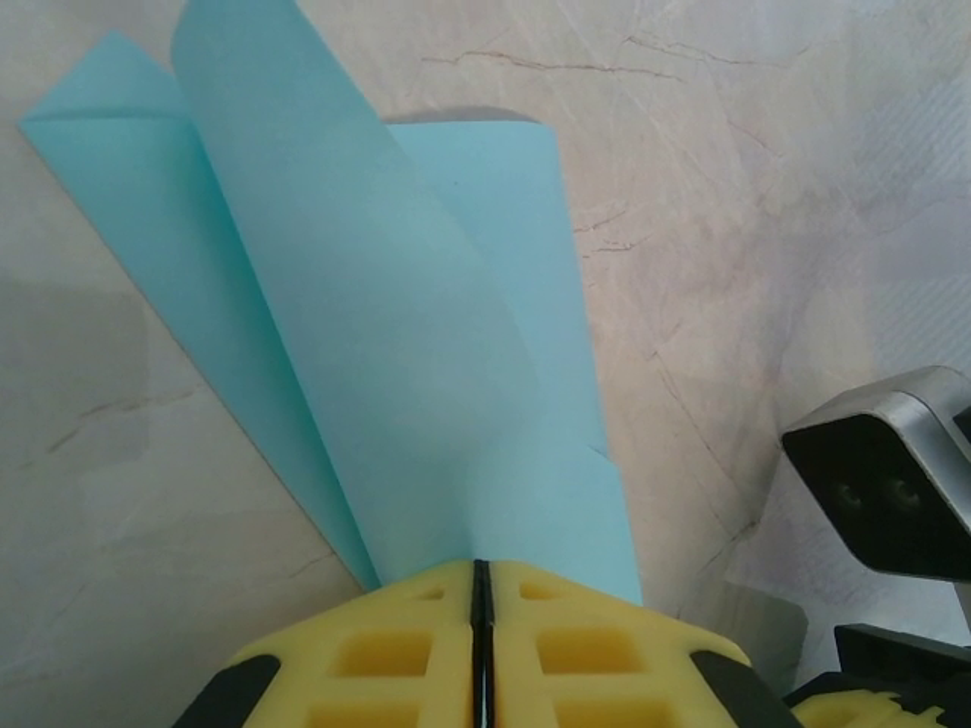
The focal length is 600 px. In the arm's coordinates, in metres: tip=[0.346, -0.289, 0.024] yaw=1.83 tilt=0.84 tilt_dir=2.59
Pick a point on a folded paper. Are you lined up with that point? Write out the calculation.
Folded paper: pixel (410, 334)
Spot straight below the gripper: (462, 584)
Offset right in the picture ≈ -0.013 m
Offset up in the picture ≈ 0.040 m
Picture right, in the arm's axes = (cos(yaw), sin(yaw)) = (cos(1.83), sin(1.83)) = (-0.256, 0.967)
Picture up, in the arm's axes = (-sin(yaw), cos(yaw)) = (-0.967, -0.256)
Move = offset right × picture right + offset up × picture up = -0.013 × (-0.256, 0.967) + 0.040 × (-0.967, -0.256) = (-0.035, -0.023) m
Goal = tip + move = (0.346, -0.289) + (-0.035, -0.023) = (0.311, -0.312) m
Length of the move = √((-0.035)² + (-0.023)²) = 0.042 m
Lined up (within 0.02 m)? 0.042 ≥ 0.02, so no
